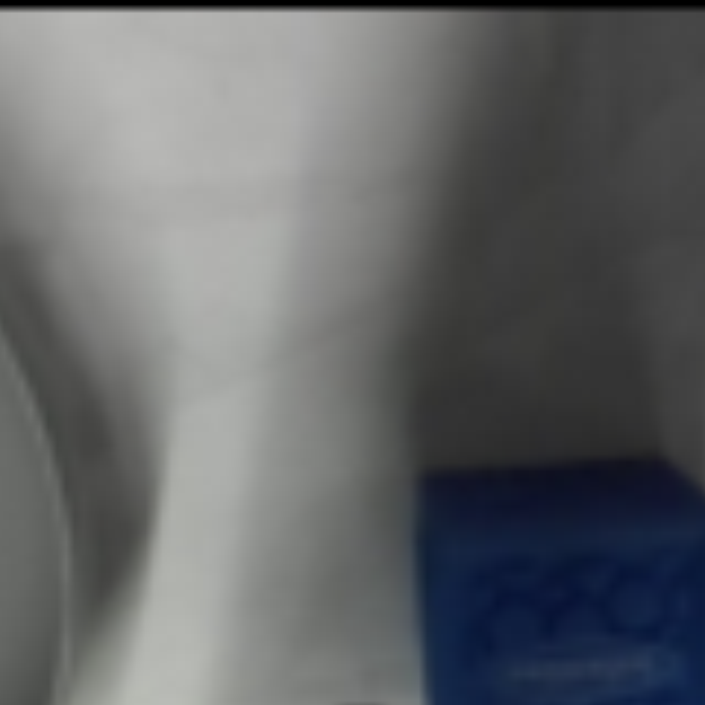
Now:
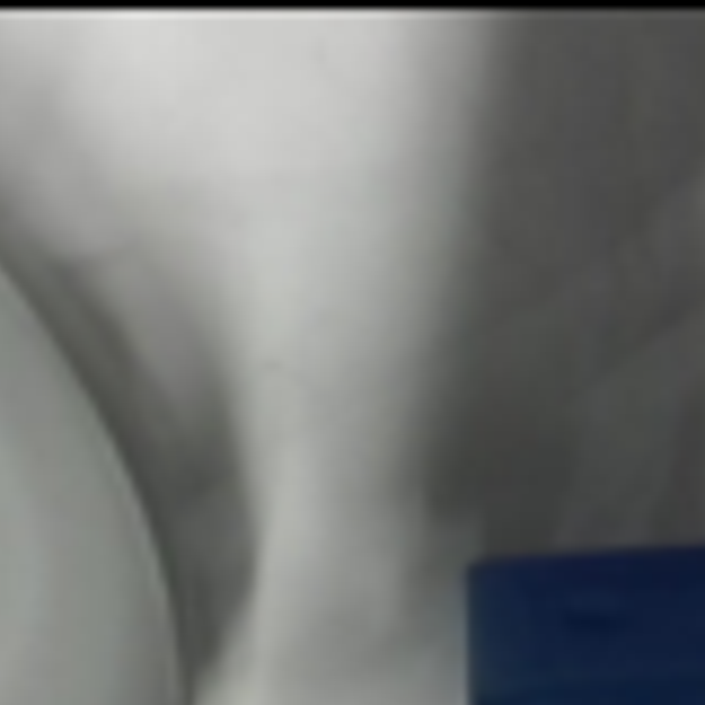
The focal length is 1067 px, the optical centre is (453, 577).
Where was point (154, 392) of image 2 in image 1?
[70, 360]
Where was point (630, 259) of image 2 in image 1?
[473, 271]
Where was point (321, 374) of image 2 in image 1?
[214, 352]
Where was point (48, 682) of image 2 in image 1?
out of view
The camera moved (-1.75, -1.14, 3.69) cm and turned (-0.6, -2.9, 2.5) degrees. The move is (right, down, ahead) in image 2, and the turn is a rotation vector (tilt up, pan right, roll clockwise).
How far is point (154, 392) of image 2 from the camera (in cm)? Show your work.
Match in image 1: (70, 360)
Lens distortion: small
Without the rotation = (70, 360) rotated by (0.6, 2.9, -2.5) degrees = (120, 368)
Disparity in x = 120 − 154 = -34 px
Pixels from centre = 120 − 453 = -333 px
Depth = (focal length × move right − pixels from centre × move ahead) / disparity = (1067 × (-1.75) − (-333) × 3.69) / (-34) = (-1867.25 − (-1228.77)) / (-34) = -638.48 / (-34) = 18.8 cm
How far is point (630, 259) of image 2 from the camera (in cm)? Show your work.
Match in image 1: (473, 271)
Lens distortion: small
Without the rotation = (473, 271) rotated by (0.6, 2.9, -2.5) degrees = (514, 257)
Disparity in x = 514 − 630 = -116 px
Pixels from centre = 514 − 453 = 61 px
Depth = (focal length × move right − pixels from centre × move ahead) / disparity = (1067 × (-1.75) − 61 × 3.69) / (-116) = (-1867.25 − 225.09) / (-116) = -2092.34 / (-116) = 18.0 cm
